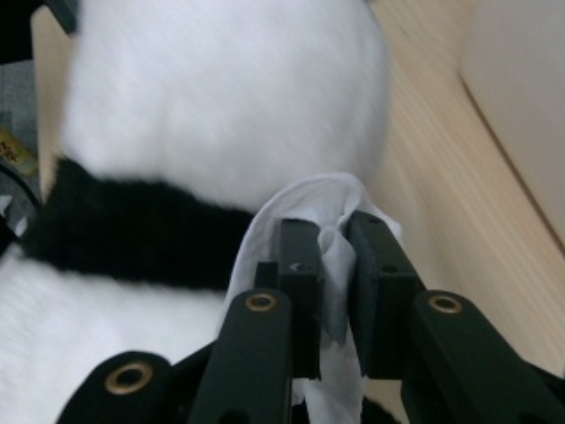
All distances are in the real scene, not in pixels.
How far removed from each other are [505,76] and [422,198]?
9.6 centimetres

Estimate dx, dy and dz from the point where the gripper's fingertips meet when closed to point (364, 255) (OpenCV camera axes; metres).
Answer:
(0.007, 0.001, -0.027)

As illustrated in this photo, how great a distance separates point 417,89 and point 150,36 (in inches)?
9.89

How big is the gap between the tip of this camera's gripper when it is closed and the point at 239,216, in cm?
3.4

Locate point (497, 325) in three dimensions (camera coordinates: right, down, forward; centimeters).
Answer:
(12.9, 6.8, 22.5)

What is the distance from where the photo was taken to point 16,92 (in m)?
1.380

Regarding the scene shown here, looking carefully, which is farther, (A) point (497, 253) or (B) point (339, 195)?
(A) point (497, 253)

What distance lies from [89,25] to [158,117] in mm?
45

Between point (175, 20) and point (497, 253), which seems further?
point (497, 253)

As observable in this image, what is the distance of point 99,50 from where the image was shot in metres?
0.136

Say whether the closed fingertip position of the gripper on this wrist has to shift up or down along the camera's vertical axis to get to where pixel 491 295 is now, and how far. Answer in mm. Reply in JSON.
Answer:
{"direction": "down", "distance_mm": 43}

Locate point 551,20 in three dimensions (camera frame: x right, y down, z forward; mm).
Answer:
(144, -103, 201)

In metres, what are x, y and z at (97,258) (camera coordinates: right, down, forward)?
(-0.064, 0.016, 0.135)

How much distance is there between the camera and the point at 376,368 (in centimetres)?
7.7

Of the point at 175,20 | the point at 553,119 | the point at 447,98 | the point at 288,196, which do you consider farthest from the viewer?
the point at 447,98

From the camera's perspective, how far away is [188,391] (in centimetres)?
6.2

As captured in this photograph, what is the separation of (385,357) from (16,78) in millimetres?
1751

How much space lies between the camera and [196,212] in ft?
0.446

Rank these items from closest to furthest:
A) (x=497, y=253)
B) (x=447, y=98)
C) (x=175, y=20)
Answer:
(x=175, y=20)
(x=497, y=253)
(x=447, y=98)

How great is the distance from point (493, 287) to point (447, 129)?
5.02 inches

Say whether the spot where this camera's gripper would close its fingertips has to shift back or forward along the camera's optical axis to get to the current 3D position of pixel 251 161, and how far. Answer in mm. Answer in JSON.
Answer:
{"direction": "forward", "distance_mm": 21}

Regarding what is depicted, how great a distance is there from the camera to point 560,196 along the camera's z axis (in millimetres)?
227

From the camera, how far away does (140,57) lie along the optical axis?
13.2 cm

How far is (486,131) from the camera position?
294mm

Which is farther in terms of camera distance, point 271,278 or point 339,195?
point 339,195

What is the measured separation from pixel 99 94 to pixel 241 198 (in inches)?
2.42

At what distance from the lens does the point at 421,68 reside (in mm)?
333
